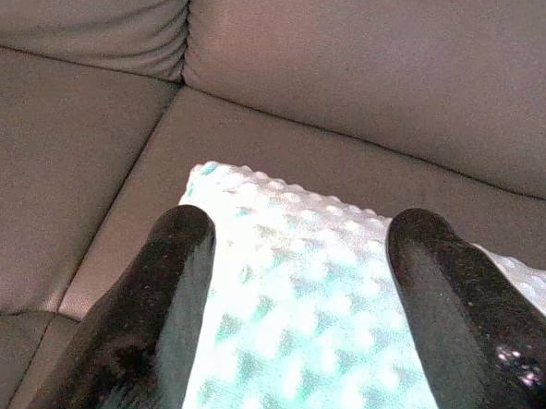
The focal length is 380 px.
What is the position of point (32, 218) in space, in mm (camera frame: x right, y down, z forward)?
(-199, 11, 310)

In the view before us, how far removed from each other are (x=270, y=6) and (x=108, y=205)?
26.2cm

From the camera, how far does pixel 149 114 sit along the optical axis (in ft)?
1.317

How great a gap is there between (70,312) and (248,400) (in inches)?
8.64

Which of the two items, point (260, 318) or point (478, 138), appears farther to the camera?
point (478, 138)

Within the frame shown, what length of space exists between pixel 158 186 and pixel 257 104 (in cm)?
15.4

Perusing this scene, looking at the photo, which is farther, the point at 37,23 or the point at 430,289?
the point at 37,23

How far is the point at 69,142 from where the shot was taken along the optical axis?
34.8cm

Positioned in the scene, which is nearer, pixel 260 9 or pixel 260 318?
pixel 260 318

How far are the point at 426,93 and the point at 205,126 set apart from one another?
9.67 inches

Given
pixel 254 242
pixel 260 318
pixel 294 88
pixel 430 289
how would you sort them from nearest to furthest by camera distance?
pixel 430 289 < pixel 260 318 < pixel 254 242 < pixel 294 88

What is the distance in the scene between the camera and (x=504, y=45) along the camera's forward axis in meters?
0.385

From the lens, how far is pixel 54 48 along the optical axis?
0.384 metres

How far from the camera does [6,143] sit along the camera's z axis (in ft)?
1.090

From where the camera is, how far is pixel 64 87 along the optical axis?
0.372m

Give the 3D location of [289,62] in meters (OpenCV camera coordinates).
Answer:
(0.018, -0.155, 0.406)

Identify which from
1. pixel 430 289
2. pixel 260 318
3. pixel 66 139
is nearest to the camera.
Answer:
pixel 430 289

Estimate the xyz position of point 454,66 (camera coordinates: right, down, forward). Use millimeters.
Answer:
(193, -148, 394)

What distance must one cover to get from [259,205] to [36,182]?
224mm

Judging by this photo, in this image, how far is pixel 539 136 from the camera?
16.62 inches

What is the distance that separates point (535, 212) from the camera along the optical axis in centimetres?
44.0

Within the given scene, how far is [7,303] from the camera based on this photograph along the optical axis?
284 millimetres
